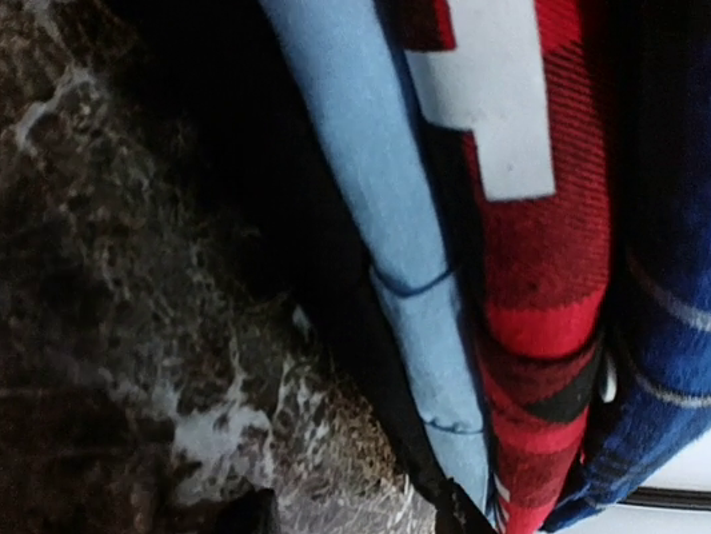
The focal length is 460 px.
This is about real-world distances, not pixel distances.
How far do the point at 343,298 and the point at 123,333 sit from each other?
0.042 meters

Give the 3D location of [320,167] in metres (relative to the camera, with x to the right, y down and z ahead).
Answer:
(-0.005, -0.015, 0.068)

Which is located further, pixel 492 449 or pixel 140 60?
pixel 492 449

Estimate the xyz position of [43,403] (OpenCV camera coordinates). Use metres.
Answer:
(-0.043, 0.019, 0.051)

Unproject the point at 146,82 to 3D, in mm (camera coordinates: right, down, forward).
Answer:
(-33, -29, 64)

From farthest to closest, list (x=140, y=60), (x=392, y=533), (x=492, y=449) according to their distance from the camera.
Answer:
(x=392, y=533)
(x=492, y=449)
(x=140, y=60)

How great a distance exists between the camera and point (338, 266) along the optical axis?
82mm

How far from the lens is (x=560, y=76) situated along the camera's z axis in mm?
44

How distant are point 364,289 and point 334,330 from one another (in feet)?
0.061

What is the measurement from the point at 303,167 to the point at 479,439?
84 mm

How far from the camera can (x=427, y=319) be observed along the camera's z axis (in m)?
0.083

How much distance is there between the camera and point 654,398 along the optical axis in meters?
0.064

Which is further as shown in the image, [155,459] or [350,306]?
[350,306]

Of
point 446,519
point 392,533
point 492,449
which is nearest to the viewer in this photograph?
point 446,519

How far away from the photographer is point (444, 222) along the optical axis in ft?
0.226

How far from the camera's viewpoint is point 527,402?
0.254 ft

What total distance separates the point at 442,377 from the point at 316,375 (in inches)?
1.29

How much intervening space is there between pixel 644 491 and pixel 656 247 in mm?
837

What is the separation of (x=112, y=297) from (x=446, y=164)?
5.2 centimetres

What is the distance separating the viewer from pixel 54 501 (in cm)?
5.1

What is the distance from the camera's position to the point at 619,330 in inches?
2.65

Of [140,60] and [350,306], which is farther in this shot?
[350,306]

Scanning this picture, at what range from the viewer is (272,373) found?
9.6 cm
